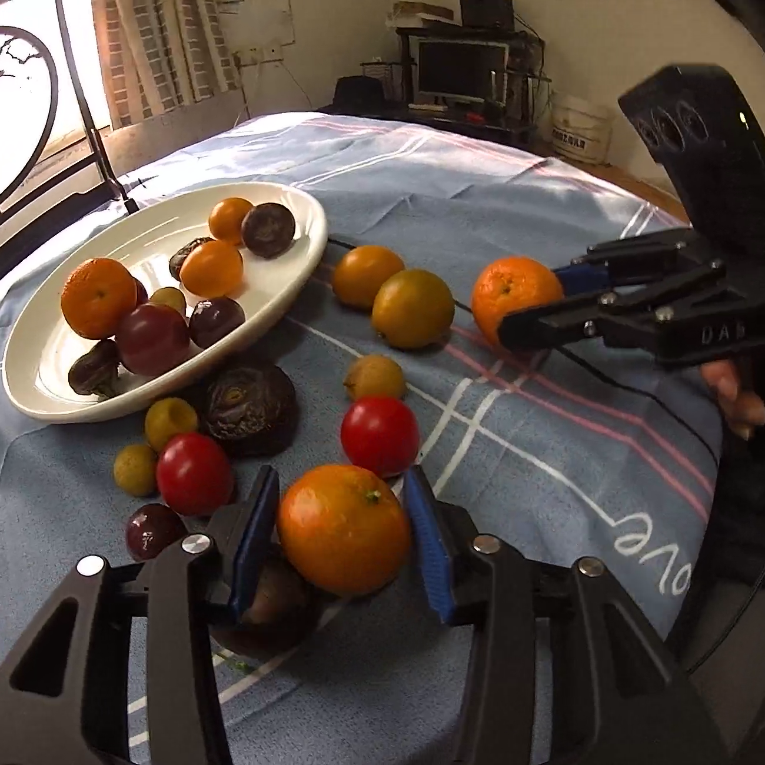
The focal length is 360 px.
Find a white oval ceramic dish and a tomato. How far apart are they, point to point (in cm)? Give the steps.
White oval ceramic dish: pixel (40, 354), depth ≈ 20.0 cm
Tomato: pixel (380, 436), depth ≈ 12.4 cm
Difference in the image plane ≈ 23.9 cm
Depth difference = 20.0 − 12.4 = 7.6 cm
Distance = √(difference in the image plane² + depth difference²) = √(23.9² + 7.6²) = 25.1 cm
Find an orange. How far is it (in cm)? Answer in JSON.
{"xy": [344, 532], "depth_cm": 8.9}
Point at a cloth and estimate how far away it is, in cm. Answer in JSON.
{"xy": [573, 455], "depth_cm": 12.1}
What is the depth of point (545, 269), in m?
0.143
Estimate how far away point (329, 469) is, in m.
0.105
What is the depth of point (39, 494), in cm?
14.2
